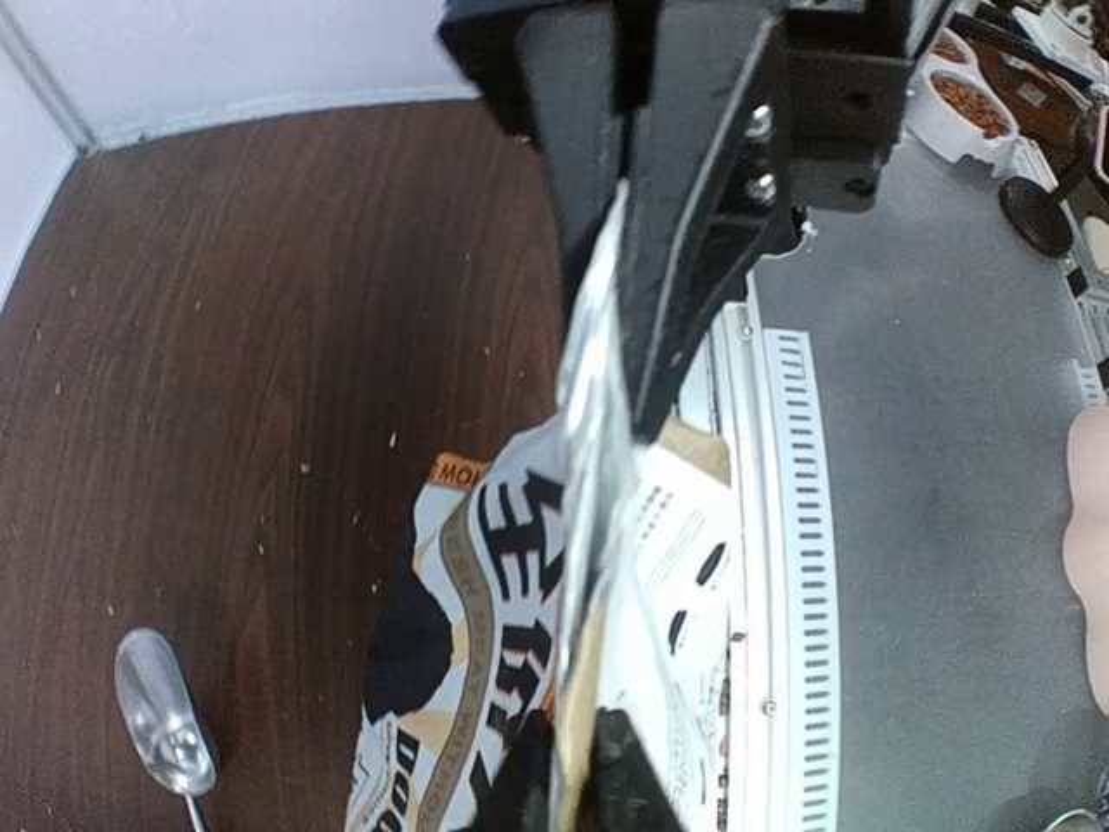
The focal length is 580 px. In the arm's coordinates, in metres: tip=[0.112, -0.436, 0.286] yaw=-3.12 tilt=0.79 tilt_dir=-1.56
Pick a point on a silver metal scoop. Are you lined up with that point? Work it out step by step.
Silver metal scoop: pixel (167, 732)
Going straight down, the gripper lands at: (576, 735)
Error right in the image ≈ -0.268 m
Error up in the image ≈ -0.066 m
Image right, in the arm's axes = (cos(yaw), sin(yaw)) = (cos(-3.12), sin(-3.12)) = (-1.000, -0.022)
Image up, in the arm's axes = (-sin(yaw), cos(yaw)) = (0.022, -1.000)
Move = error right × image right + error up × image up = -0.268 × (-1.000, -0.022) + (-0.066) × (0.022, -1.000) = (0.267, 0.072) m
Goal = tip + move = (0.112, -0.436) + (0.267, 0.072) = (0.379, -0.364) m
Length of the move = √(0.267² + 0.072²) = 0.277 m
Lined up (within 0.02 m)? 0.277 ≥ 0.02, so no
